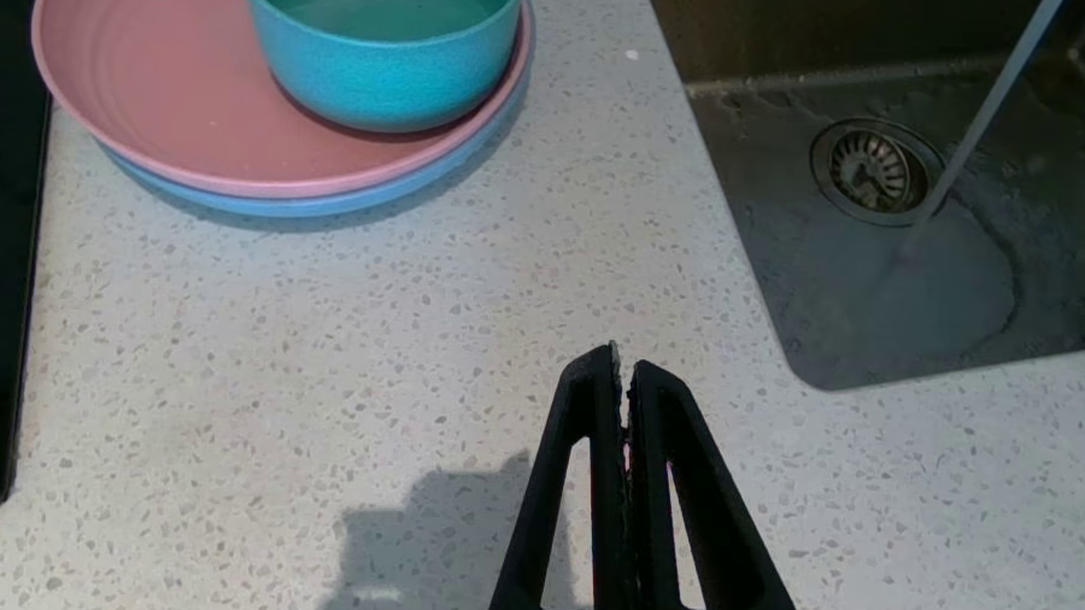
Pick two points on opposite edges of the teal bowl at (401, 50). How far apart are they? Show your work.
Real size ≈ 9.6 cm
Edges: (263, 50), (511, 50)
Size in the image = 511 - 263 = 248 px
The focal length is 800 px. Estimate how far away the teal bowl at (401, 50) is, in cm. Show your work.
Distance = focal length * real size / size in the image = 800 * 9.6 / 248 = 31.0 cm
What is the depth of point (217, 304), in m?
0.312
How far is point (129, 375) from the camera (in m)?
0.296
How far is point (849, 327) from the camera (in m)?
0.585
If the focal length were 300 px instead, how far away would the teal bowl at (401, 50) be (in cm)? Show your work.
Distance = focal length * real size / size in the image = 300 * 9.6 / 248 = 11.6 cm
